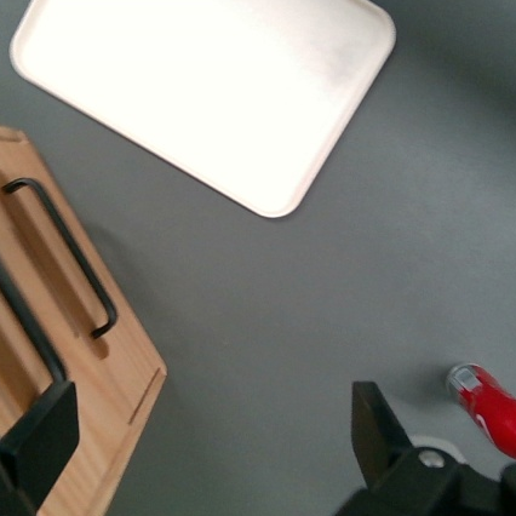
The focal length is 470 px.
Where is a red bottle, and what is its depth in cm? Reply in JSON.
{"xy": [508, 423], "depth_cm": 45.5}
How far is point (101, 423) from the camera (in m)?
0.38
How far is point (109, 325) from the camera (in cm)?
43.8
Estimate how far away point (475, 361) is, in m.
0.57
